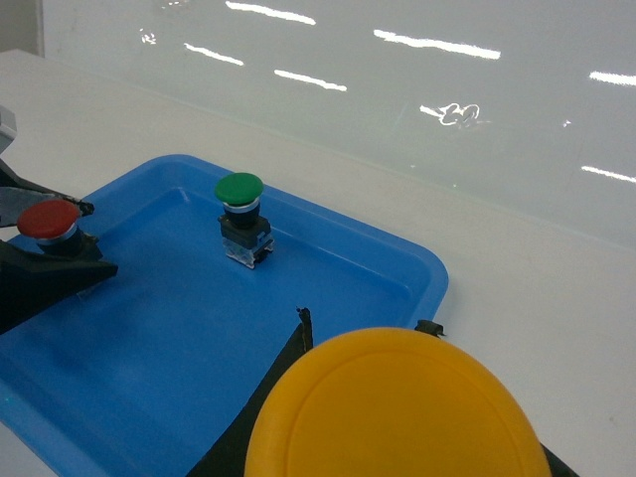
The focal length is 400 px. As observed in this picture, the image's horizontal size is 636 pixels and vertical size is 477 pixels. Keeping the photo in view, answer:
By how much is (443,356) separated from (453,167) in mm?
419

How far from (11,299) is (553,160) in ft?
1.565

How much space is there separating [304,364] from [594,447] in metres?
0.270

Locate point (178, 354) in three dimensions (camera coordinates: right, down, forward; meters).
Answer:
(-0.105, 0.080, 0.286)

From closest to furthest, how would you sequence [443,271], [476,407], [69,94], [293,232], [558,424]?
[476,407]
[558,424]
[443,271]
[293,232]
[69,94]

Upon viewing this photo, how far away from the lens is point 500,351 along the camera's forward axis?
29.6 cm

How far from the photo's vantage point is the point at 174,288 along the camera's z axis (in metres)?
0.331

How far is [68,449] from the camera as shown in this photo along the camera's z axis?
0.209 metres

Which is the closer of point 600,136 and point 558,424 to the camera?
point 558,424

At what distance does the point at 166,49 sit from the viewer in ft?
1.999

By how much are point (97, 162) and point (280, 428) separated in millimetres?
508

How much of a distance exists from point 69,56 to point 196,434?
0.767 metres

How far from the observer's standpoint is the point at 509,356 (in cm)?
29.3

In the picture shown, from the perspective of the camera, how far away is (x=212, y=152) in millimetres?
500

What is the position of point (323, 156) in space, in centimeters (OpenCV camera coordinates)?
(0.0, -11.2, 50.1)

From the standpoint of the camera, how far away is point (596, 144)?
385mm

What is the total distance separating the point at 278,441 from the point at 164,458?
0.213m

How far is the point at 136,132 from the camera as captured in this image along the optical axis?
533mm

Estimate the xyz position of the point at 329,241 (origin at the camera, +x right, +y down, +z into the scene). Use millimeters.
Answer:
(5, -2, 360)

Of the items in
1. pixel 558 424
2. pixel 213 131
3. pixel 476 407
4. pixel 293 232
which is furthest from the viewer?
pixel 213 131

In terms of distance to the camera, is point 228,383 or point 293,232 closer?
point 228,383

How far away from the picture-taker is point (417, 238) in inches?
15.19

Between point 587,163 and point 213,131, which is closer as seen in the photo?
point 587,163
